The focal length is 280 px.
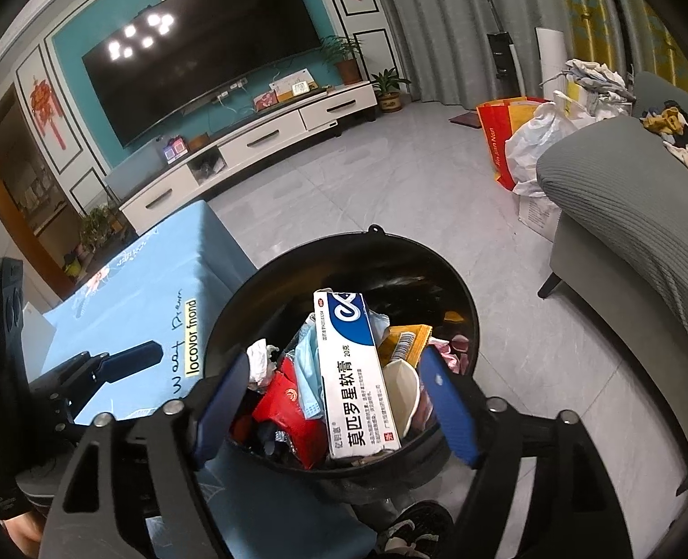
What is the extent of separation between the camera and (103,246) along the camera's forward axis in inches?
59.34

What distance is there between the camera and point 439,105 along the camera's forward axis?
1923mm

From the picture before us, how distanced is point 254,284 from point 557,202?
50.5cm

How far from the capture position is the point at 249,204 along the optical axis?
1.479 meters

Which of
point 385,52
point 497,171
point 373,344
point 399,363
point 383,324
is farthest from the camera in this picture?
point 385,52

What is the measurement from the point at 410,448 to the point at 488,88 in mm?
2165

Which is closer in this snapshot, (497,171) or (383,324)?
(383,324)

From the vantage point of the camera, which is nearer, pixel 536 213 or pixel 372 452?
pixel 372 452

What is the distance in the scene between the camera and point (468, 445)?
6.5cm

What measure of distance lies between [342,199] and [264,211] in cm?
42.5

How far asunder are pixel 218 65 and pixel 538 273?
2192mm

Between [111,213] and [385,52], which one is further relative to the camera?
[385,52]

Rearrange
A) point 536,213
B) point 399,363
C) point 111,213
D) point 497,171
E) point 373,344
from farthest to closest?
point 111,213
point 497,171
point 536,213
point 399,363
point 373,344

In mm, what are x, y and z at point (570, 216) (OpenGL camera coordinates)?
(428, 117, -385)

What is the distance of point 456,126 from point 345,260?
170.0cm

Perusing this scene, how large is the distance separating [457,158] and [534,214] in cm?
62.3

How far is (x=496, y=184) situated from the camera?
0.965 metres

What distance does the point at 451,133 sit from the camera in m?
1.421

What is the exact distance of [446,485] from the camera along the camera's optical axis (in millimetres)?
396

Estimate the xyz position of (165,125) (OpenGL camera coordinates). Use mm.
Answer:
(-1296, 1127, -1484)

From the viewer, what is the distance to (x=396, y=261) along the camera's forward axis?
0.263 m

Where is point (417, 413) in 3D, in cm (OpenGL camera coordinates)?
(5.3, -9.6, -17.8)

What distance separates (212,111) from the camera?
159.4 cm
